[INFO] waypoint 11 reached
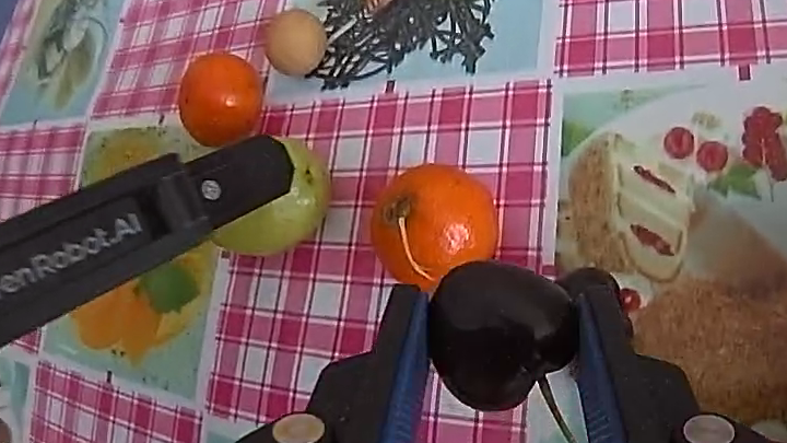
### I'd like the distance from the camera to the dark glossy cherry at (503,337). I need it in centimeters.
11.1 cm.

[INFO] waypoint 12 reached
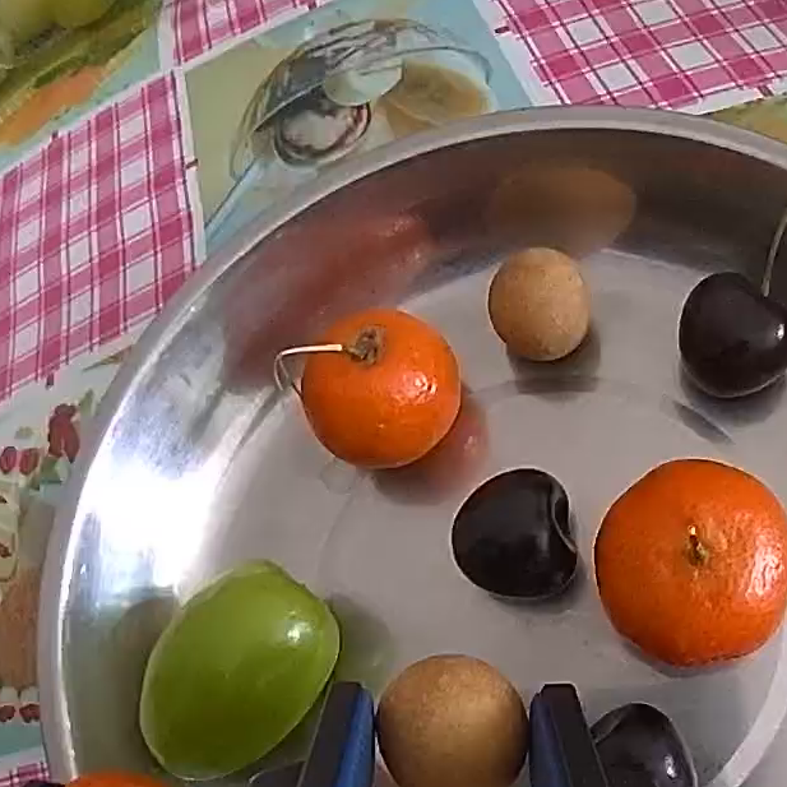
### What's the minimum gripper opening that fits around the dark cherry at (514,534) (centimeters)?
2.7 cm.

